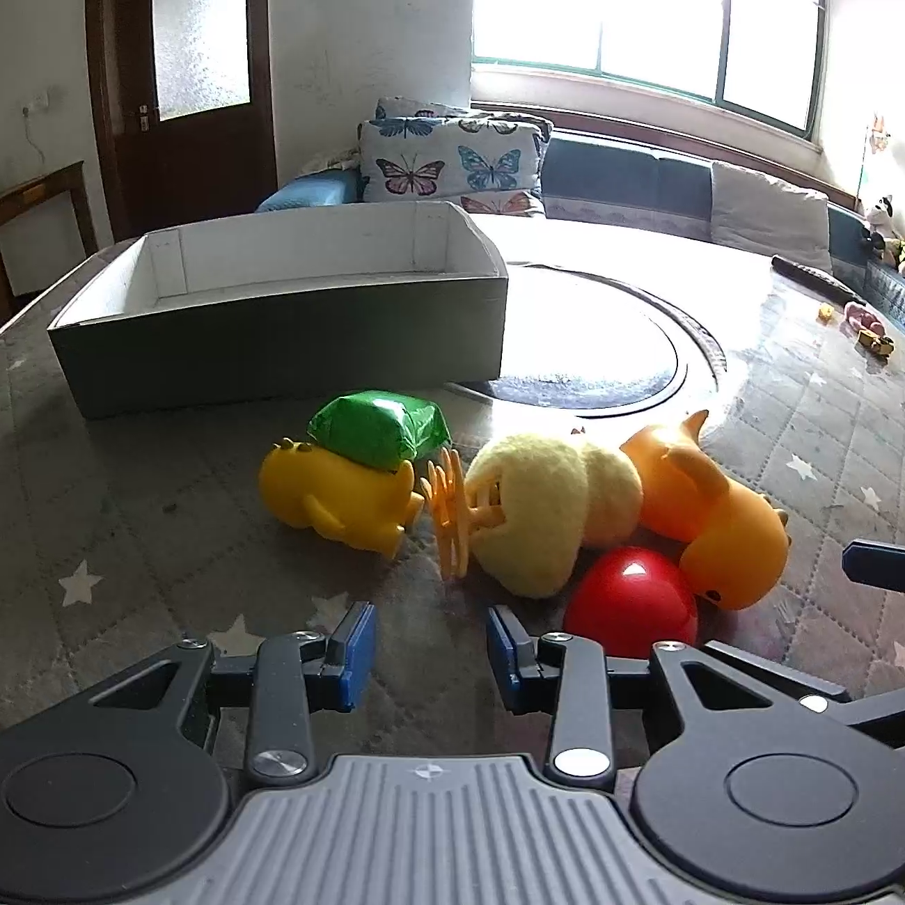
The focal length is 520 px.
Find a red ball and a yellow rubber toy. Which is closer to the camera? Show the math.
Red ball: pixel (634, 601), depth: about 17.2 cm
Yellow rubber toy: pixel (359, 507), depth: about 19.7 cm
Depths: 17.2 < 19.7
Answer: red ball
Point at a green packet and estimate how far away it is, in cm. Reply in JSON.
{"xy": [379, 429], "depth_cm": 20.2}
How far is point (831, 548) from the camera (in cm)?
22.2
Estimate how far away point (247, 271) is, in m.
0.41
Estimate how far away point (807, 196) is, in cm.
144.0
